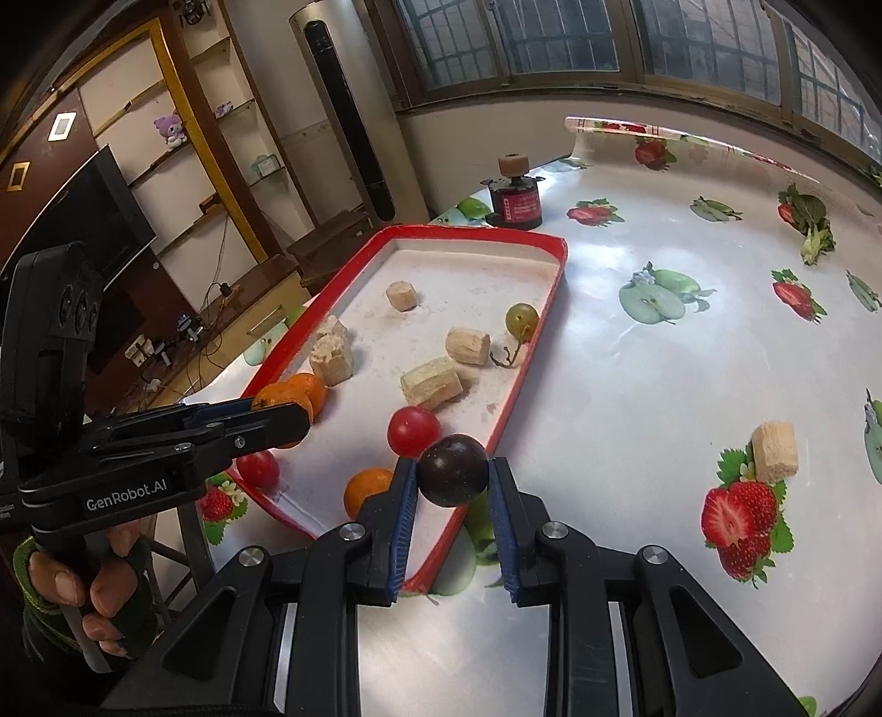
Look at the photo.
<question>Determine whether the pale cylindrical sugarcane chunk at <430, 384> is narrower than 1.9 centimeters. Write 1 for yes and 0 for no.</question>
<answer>0</answer>
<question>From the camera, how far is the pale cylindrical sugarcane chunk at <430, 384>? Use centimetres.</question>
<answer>21.3 centimeters</answer>
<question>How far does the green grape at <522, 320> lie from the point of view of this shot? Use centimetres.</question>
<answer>23.4 centimeters</answer>
